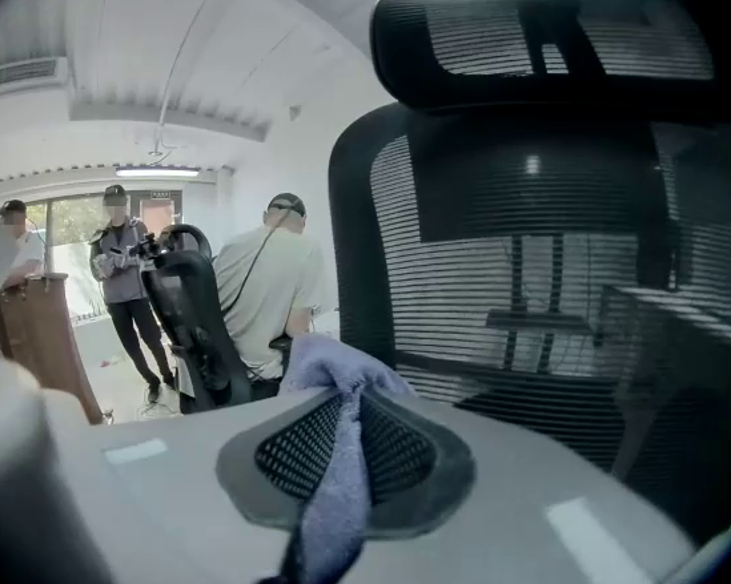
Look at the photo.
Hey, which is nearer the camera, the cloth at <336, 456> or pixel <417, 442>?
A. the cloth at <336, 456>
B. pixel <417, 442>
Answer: B.
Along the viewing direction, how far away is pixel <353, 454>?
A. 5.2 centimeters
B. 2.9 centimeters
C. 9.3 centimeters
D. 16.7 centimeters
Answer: C.
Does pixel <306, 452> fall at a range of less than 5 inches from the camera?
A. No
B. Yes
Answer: B.
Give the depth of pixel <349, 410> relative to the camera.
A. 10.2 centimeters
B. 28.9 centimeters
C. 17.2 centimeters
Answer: A.
